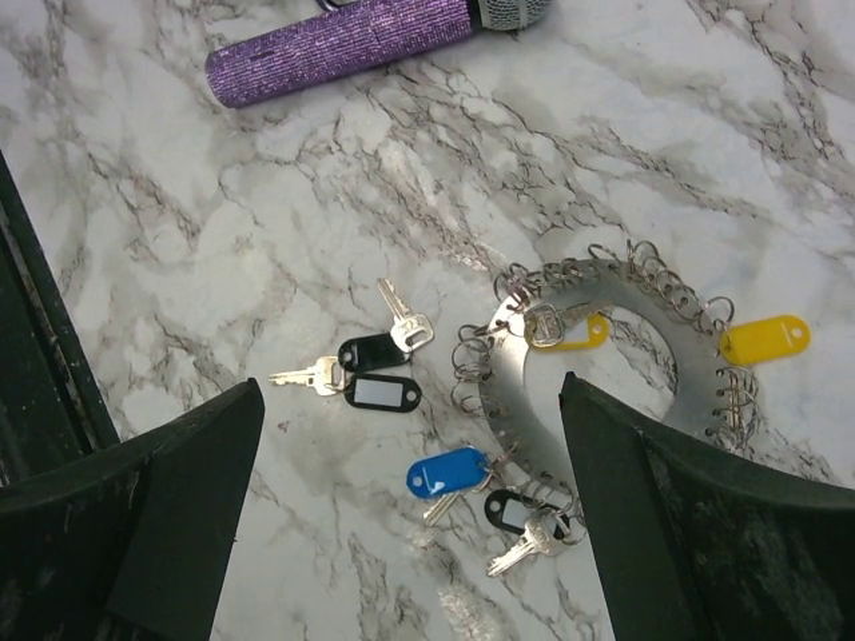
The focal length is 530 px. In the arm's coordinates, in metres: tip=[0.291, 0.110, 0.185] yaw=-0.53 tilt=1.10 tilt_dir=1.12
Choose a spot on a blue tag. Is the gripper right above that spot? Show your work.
Blue tag: pixel (456, 470)
Spot straight below the gripper: (469, 416)
Gap right in the picture: about -0.008 m
Gap up in the picture: about -0.031 m
Picture right, in the arm's axes = (cos(yaw), sin(yaw)) = (cos(-0.53), sin(-0.53)) = (0.863, -0.506)
Picture up, in the arm's axes = (-sin(yaw), cos(yaw)) = (0.506, 0.863)
Move = gap right * picture right + gap up * picture up = -0.008 * (0.863, -0.506) + (-0.031) * (0.506, 0.863) = (-0.023, -0.023) m
New position = tip + move = (0.291, 0.110) + (-0.023, -0.023) = (0.268, 0.087) m
Length of the move = sqrt((-0.023)^2 + (-0.023)^2) = 0.033 m
Lined up (within 0.02 m)? 0.033 >= 0.02, so no
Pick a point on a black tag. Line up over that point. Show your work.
Black tag: pixel (369, 390)
Spot straight below the gripper: (469, 416)
Gap right in the picture: about -0.061 m
Gap up in the picture: about 0.017 m
Picture right, in the arm's axes = (cos(yaw), sin(yaw)) = (cos(-0.53), sin(-0.53)) = (0.863, -0.506)
Picture up, in the arm's axes = (-sin(yaw), cos(yaw)) = (0.506, 0.863)
Move = gap right * picture right + gap up * picture up = -0.061 * (0.863, -0.506) + 0.017 * (0.506, 0.863) = (-0.044, 0.046) m
New position = tip + move = (0.291, 0.110) + (-0.044, 0.046) = (0.247, 0.156) m
Length of the move = sqrt((-0.044)^2 + 0.046^2) = 0.064 m
Lined up already (within 0.02 m)? 0.064 >= 0.02, so no
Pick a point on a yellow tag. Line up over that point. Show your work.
Yellow tag: pixel (758, 341)
Spot straight below the gripper: (469, 416)
Gap right in the picture: about 0.164 m
Gap up in the picture: about 0.037 m
Picture right, in the arm's axes = (cos(yaw), sin(yaw)) = (cos(-0.53), sin(-0.53)) = (0.863, -0.506)
Picture up, in the arm's axes = (-sin(yaw), cos(yaw)) = (0.506, 0.863)
Move = gap right * picture right + gap up * picture up = 0.164 * (0.863, -0.506) + 0.037 * (0.506, 0.863) = (0.160, -0.051) m
New position = tip + move = (0.291, 0.110) + (0.160, -0.051) = (0.451, 0.059) m
Length of the move = sqrt(0.160^2 + (-0.051)^2) = 0.168 m
Lined up already (within 0.02 m)? 0.168 >= 0.02, so no
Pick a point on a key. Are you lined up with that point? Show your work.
Key: pixel (410, 333)
Spot straight below the gripper: (469, 416)
Gap right in the picture: about -0.035 m
Gap up in the picture: about 0.051 m
Picture right, in the arm's axes = (cos(yaw), sin(yaw)) = (cos(-0.53), sin(-0.53)) = (0.863, -0.506)
Picture up, in the arm's axes = (-sin(yaw), cos(yaw)) = (0.506, 0.863)
Move = gap right * picture right + gap up * picture up = -0.035 * (0.863, -0.506) + 0.051 * (0.506, 0.863) = (-0.004, 0.062) m
New position = tip + move = (0.291, 0.110) + (-0.004, 0.062) = (0.287, 0.172) m
Length of the move = sqrt((-0.004)^2 + 0.062^2) = 0.062 m
Lined up (within 0.02 m)? 0.062 >= 0.02, so no
